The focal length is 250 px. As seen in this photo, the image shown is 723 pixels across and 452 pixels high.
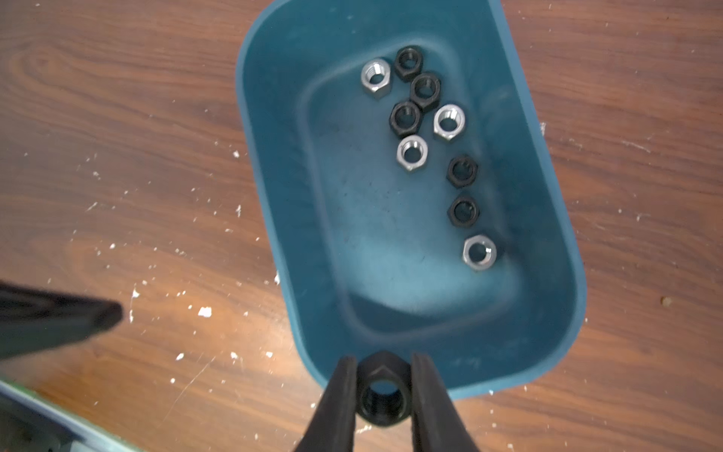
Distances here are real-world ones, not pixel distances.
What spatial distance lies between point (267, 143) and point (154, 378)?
246 millimetres

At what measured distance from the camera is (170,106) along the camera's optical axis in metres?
0.262

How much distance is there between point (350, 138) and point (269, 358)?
0.650 ft

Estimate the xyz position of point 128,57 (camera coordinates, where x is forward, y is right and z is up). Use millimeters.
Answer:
(275, -267, 173)

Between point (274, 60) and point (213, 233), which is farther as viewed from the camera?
point (213, 233)

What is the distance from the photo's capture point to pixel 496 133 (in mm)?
174

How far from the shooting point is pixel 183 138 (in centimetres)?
25.7

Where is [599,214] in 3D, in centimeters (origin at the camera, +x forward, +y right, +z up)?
(18.9, 16.8, 0.9)

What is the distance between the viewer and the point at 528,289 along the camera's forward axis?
0.575 ft

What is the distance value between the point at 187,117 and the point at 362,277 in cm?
23.5

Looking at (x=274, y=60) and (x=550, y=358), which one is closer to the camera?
(x=550, y=358)

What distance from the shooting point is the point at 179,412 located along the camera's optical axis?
24.0cm

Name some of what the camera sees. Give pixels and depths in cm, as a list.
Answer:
- dark teal-blue plastic storage box (547, 312): 15.2 cm

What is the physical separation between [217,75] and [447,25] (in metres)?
0.222

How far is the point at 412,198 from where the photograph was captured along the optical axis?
212mm

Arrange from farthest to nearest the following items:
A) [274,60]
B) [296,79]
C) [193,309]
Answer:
[193,309] > [296,79] > [274,60]

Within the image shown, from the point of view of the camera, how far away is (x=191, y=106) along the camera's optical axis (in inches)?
10.14

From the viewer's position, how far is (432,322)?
201 mm
